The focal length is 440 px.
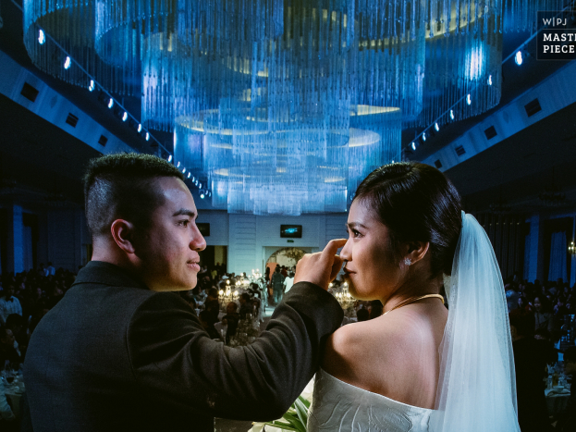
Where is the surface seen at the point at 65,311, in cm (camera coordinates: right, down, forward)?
(-52, 22, 103)

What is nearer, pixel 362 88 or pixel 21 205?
pixel 362 88

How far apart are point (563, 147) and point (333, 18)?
683cm

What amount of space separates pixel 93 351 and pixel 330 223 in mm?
20820

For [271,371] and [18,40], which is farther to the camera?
[18,40]

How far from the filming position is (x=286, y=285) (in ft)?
44.7

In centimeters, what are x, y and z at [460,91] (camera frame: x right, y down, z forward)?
(157, -113, 404)

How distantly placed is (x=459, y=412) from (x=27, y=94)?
700 cm

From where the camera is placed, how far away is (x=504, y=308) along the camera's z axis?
1.43 m

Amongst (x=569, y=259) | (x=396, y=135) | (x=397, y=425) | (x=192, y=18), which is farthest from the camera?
(x=569, y=259)

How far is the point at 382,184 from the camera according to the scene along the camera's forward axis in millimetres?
1201

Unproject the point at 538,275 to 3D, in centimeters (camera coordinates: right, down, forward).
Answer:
(923, 218, 1641)

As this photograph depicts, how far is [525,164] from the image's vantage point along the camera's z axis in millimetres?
9697

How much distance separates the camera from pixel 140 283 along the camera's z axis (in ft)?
3.74

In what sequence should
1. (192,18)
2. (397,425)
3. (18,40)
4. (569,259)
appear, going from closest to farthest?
(397,425) < (192,18) < (18,40) < (569,259)

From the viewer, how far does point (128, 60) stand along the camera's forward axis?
3607mm

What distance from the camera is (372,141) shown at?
297 inches

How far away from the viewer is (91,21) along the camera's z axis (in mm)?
2871

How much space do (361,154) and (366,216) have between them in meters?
6.22

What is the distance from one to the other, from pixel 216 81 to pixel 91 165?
109 inches

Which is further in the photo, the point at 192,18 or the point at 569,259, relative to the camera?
the point at 569,259

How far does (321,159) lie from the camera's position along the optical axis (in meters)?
7.04

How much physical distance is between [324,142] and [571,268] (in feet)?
41.5
